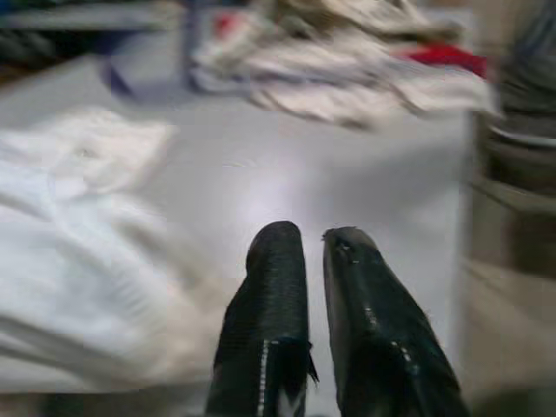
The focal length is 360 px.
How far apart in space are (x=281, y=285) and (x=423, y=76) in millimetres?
427

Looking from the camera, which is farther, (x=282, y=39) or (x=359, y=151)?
(x=282, y=39)

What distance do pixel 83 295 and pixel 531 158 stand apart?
74.6 centimetres

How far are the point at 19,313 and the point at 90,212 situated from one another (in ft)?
0.222

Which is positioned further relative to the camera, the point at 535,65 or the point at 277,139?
the point at 535,65

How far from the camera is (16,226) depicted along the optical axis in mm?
146

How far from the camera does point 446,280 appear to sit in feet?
0.718

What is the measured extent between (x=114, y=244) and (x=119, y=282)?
2.2cm

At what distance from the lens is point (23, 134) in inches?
13.32

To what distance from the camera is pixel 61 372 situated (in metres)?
0.140

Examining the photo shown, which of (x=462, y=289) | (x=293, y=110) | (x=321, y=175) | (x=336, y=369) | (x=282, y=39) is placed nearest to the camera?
(x=336, y=369)

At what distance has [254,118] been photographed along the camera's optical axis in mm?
385

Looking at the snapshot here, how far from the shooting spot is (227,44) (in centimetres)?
51.7

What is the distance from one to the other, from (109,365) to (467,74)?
1.631 ft

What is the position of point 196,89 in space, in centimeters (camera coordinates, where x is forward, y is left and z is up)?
(45.1, 10.8, 15.2)

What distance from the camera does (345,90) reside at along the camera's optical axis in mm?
402

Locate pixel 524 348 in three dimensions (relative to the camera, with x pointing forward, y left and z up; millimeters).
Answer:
(799, -539, -309)

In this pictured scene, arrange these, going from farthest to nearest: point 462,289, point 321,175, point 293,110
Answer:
1. point 293,110
2. point 321,175
3. point 462,289

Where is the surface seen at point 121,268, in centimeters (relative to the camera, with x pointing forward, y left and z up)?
(16.5, 7.5, -2.7)

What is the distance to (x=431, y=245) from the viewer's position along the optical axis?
0.788 feet

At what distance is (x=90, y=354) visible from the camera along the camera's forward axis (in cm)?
14.0

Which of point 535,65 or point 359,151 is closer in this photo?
point 359,151

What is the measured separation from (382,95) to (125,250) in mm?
325
